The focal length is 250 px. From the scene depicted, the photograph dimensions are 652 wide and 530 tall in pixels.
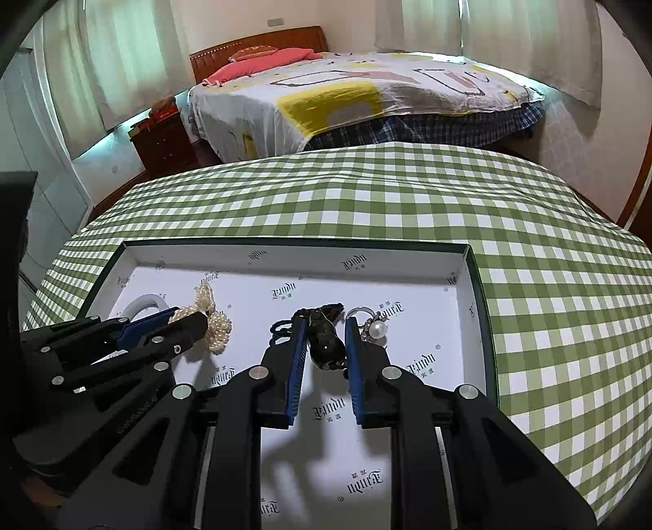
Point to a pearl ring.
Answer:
[375,326]

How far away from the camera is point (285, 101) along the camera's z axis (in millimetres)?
371

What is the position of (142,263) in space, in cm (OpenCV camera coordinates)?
(-20.6, 0.1, 22.7)

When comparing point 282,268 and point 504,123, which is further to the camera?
point 504,123

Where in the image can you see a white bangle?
(143, 306)

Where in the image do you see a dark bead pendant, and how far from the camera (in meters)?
(324, 345), 0.113 meters

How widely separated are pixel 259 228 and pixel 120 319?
0.15m

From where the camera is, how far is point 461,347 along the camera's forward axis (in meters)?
0.13

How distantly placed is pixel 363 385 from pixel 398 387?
1.2 centimetres

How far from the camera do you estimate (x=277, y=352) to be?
0.09 m

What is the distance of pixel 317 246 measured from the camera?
0.17 m

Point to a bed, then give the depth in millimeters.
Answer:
(367, 98), 416 millimeters

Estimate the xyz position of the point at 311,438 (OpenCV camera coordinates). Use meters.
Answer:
(-0.008, 0.096, 0.114)

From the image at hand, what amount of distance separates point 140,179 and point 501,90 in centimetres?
271.8

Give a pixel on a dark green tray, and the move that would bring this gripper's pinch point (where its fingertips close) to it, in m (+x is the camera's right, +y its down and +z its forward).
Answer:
[480,295], offset (0.085, -0.019, -0.009)

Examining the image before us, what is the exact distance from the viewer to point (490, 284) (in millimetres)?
160

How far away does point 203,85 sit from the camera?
4.880 feet

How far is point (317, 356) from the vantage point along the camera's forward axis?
11.4cm

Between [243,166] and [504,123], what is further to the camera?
[504,123]

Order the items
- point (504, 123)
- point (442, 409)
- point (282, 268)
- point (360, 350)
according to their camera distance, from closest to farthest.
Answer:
point (442, 409)
point (360, 350)
point (282, 268)
point (504, 123)

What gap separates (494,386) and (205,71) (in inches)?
98.78

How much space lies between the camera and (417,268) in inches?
6.38
